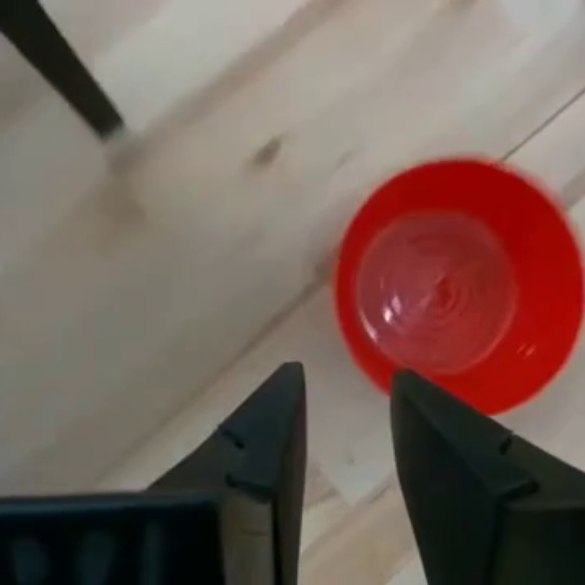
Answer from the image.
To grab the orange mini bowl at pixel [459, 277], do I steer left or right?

right

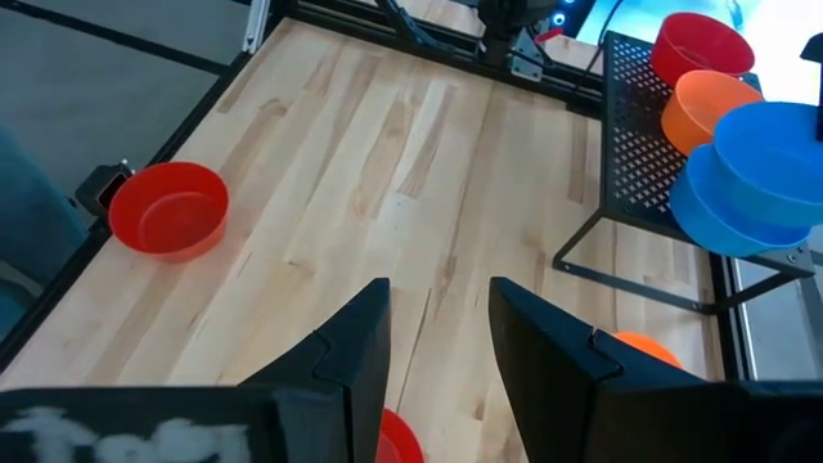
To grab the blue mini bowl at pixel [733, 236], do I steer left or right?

right

